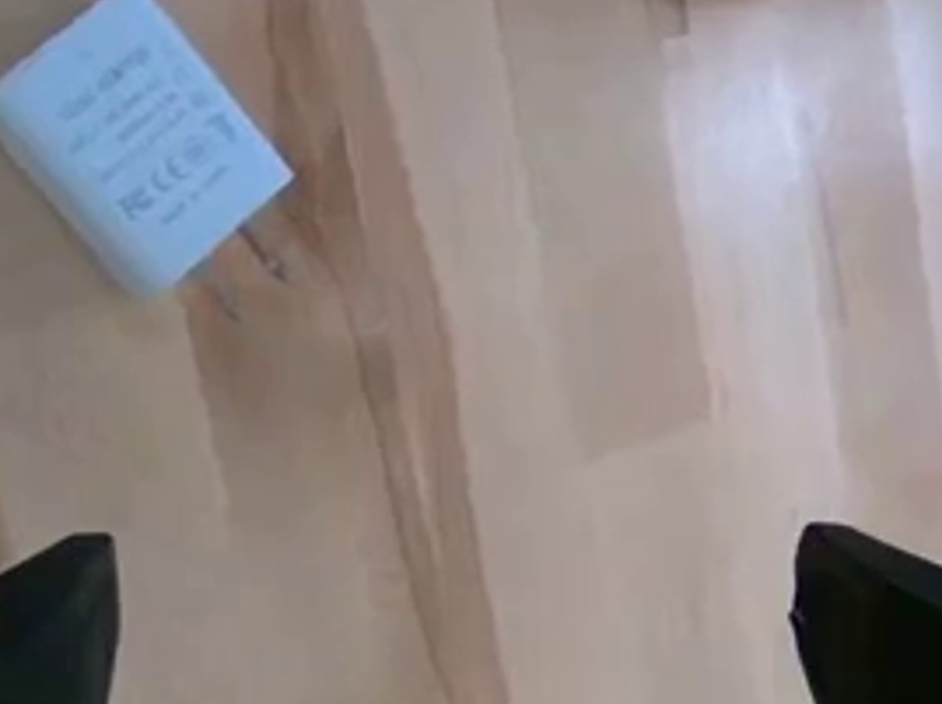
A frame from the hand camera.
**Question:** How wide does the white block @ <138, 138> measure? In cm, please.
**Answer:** 4.6 cm

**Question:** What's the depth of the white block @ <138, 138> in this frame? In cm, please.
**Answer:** 20.4 cm

